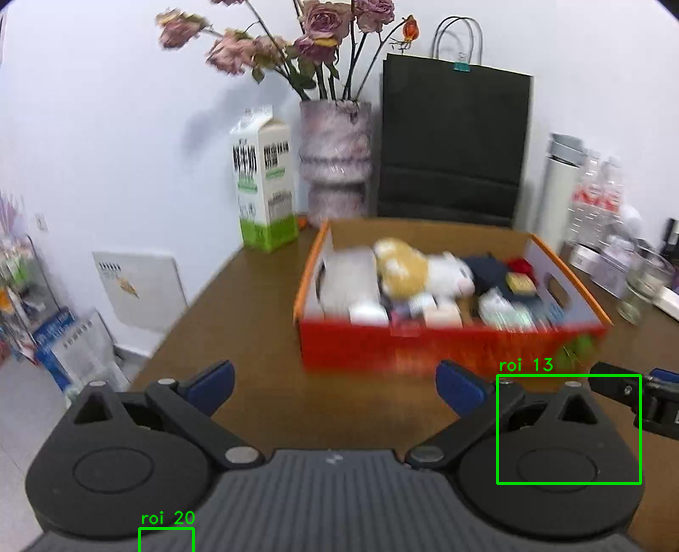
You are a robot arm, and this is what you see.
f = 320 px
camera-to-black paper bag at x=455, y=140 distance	459 millimetres
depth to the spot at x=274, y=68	408 millimetres
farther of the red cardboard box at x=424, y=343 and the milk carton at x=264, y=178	The milk carton
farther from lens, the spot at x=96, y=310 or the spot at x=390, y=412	The spot at x=96, y=310
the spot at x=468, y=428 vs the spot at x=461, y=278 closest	The spot at x=468, y=428
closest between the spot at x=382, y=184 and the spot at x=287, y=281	The spot at x=287, y=281
